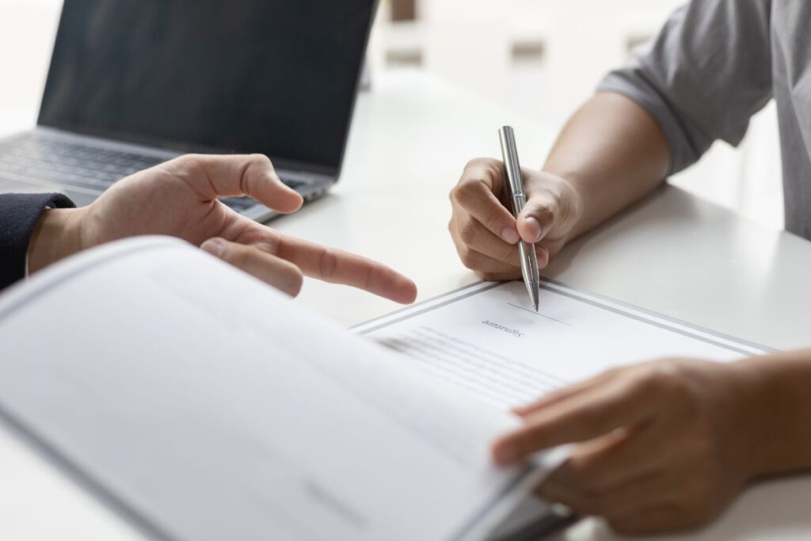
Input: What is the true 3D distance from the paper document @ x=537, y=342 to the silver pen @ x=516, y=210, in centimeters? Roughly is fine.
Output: ~14 centimeters.
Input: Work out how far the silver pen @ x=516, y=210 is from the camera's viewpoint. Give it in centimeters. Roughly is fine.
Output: ~89 centimeters.
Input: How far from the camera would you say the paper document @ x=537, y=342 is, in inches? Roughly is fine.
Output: ~31 inches.
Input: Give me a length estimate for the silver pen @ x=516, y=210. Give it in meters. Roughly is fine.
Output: ~0.13 meters.
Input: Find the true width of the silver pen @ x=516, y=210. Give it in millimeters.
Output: ~8 millimeters.
